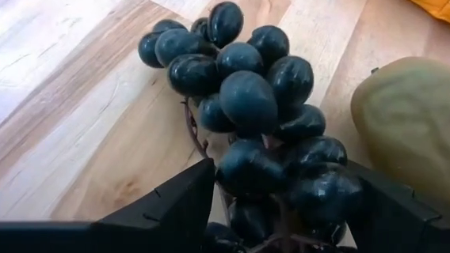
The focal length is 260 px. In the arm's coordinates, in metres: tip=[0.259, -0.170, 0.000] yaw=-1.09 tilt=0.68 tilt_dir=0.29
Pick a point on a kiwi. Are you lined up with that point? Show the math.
Kiwi: pixel (424, 133)
Spot straight below the gripper: (275, 167)
Gap right in the image: about 0.053 m
Gap up in the image: about 0.011 m
Image right, in the arm's axes = (cos(yaw), sin(yaw)) = (cos(-1.09), sin(-1.09)) = (0.462, -0.887)
Image up, in the arm's axes = (-sin(yaw), cos(yaw)) = (0.887, 0.462)
Move = gap right * image right + gap up * image up = 0.053 * (0.462, -0.887) + 0.011 * (0.887, 0.462) = (0.034, -0.042) m
Goal = tip + move = (0.259, -0.170) + (0.034, -0.042) = (0.293, -0.212) m
Length of the move = sqrt(0.034^2 + (-0.042)^2) = 0.054 m
Lined up (within 0.02 m)? 0.054 >= 0.02, so no
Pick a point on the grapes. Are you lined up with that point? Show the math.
Grapes: pixel (249, 96)
Spot straight below the gripper: (275, 167)
Gap right in the image: about -0.014 m
Gap up in the image: about 0.020 m
Image right, in the arm's axes = (cos(yaw), sin(yaw)) = (cos(-1.09), sin(-1.09)) = (0.462, -0.887)
Image up, in the arm's axes = (-sin(yaw), cos(yaw)) = (0.887, 0.462)
Move = gap right * image right + gap up * image up = -0.014 * (0.462, -0.887) + 0.020 * (0.887, 0.462) = (0.011, 0.022) m
Goal = tip + move = (0.259, -0.170) + (0.011, 0.022) = (0.270, -0.148) m
Length of the move = sqrt(0.011^2 + 0.022^2) = 0.025 m
Lined up (within 0.02 m)? 0.025 >= 0.02, so no
